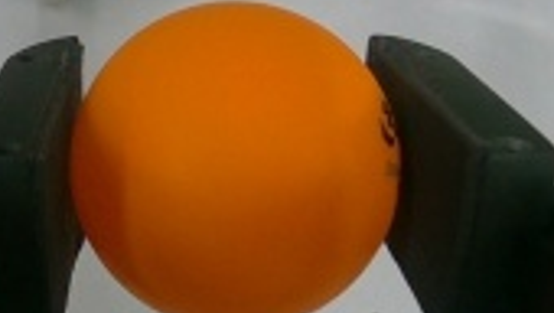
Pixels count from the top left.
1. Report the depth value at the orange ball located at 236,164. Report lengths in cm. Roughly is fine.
9 centimeters
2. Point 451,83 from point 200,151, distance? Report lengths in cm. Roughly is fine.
3 centimeters
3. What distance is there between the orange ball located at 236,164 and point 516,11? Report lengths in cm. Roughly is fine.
26 centimeters
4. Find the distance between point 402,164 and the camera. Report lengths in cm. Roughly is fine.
10 centimeters
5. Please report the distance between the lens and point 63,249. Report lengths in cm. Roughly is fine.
9 centimeters
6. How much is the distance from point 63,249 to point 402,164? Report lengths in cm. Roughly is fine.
5 centimeters
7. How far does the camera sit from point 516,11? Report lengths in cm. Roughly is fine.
31 centimeters
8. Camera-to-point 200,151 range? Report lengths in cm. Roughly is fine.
9 centimeters
